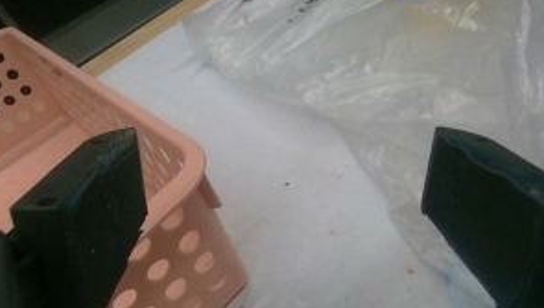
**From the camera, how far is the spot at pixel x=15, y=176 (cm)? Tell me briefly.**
The depth is 31.1cm.

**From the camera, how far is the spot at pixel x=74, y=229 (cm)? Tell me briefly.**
The depth is 7.2cm.

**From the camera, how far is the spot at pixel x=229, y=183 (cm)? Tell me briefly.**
The depth is 24.4cm.

